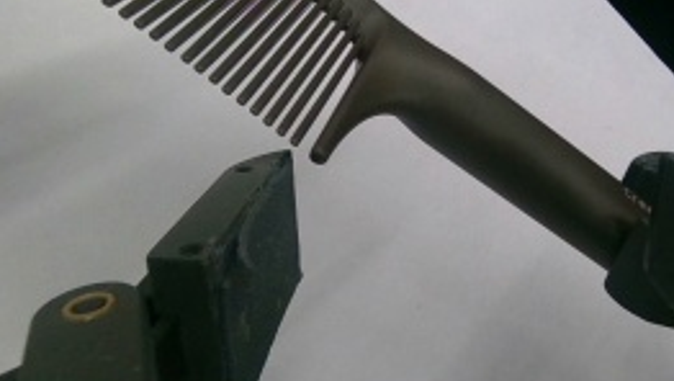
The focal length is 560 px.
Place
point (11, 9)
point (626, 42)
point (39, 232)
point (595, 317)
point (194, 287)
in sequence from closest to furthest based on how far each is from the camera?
point (194, 287) < point (39, 232) < point (11, 9) < point (595, 317) < point (626, 42)

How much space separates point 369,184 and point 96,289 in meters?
0.15

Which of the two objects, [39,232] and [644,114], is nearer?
[39,232]

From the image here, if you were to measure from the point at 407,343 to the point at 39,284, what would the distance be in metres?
0.11

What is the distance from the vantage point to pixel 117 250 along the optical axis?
17.1cm

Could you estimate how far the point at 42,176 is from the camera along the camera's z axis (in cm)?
17.2

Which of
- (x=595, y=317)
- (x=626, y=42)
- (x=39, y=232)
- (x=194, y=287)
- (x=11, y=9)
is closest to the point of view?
(x=194, y=287)

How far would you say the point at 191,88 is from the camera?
0.20m

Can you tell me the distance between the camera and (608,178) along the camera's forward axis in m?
0.12

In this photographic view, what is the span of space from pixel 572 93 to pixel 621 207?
0.20m

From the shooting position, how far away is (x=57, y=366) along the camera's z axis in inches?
2.45

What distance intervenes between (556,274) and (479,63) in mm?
111

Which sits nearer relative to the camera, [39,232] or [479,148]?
[479,148]

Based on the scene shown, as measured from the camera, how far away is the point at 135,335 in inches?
2.60

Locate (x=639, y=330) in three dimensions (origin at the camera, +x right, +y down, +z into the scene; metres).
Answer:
(0.136, 0.064, 0.236)

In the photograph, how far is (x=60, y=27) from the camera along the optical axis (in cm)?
19.5

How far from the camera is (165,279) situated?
0.07m

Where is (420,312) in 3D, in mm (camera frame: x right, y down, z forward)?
(30, 44, 199)

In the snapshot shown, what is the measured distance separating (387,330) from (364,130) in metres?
0.08

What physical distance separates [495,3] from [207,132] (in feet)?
0.61

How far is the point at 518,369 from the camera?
204 millimetres

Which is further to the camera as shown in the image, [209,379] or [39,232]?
[39,232]

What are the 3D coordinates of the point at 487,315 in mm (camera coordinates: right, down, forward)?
(58, 48, 210)
